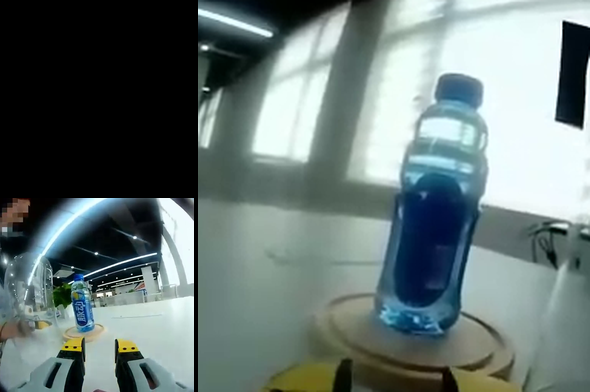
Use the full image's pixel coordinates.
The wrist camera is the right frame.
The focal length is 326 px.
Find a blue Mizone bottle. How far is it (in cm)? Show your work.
Position in the image: (433, 220)
Opposite edges: (396, 196), (478, 212)
Apparent size = √((478 − 396)² + (212 − 196)²) = 84 px
True size ≈ 6.3 cm
Distance = focal length × true size / apparent size = 326 × 6.3 / 84 = 24.4 cm
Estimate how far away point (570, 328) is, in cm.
37.0
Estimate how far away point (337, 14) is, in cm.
294.9
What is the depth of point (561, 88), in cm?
87.6
